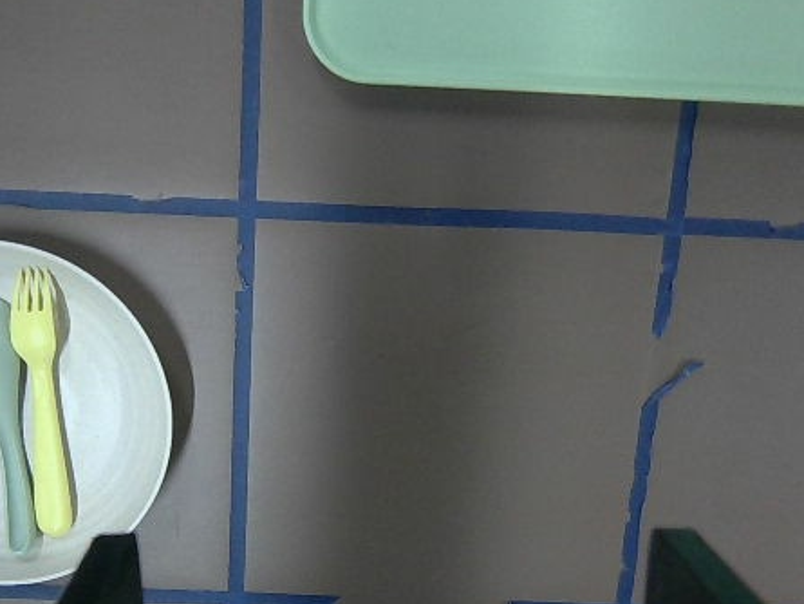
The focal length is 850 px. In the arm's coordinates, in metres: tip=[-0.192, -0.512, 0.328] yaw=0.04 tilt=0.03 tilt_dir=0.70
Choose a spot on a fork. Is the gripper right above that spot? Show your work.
Fork: pixel (33, 306)
Going straight down, the gripper lands at: (349, 310)
Offset right in the picture ≈ -0.171 m
Offset up in the picture ≈ 0.009 m
Picture right, in the arm's axes = (cos(yaw), sin(yaw)) = (cos(0.04), sin(0.04)) = (0.999, 0.040)
Picture up, in the arm's axes = (-sin(yaw), cos(yaw)) = (-0.040, 0.999)
Move = offset right × picture right + offset up × picture up = -0.171 × (0.999, 0.040) + 0.009 × (-0.040, 0.999) = (-0.171, 0.002) m
Target = tip + move = (-0.192, -0.512) + (-0.171, 0.002) = (-0.363, -0.510) m
Length of the move = √((-0.171)² + 0.002²) = 0.171 m
Lined up (within 0.02 m)? 0.171 ≥ 0.02, so no
